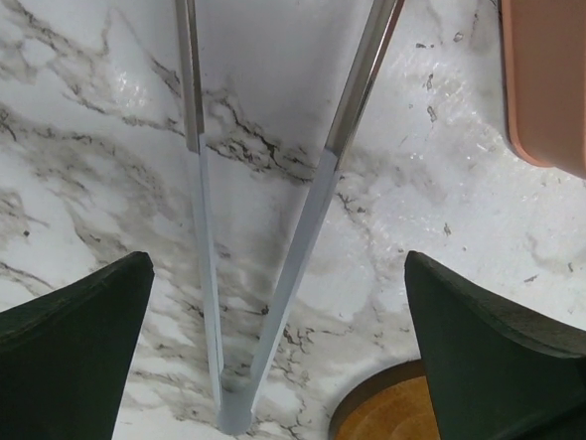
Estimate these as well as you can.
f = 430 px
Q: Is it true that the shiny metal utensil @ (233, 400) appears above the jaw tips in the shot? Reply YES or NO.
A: NO.
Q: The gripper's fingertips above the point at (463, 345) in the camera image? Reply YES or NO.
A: YES.
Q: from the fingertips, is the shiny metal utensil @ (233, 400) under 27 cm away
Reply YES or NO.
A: YES.
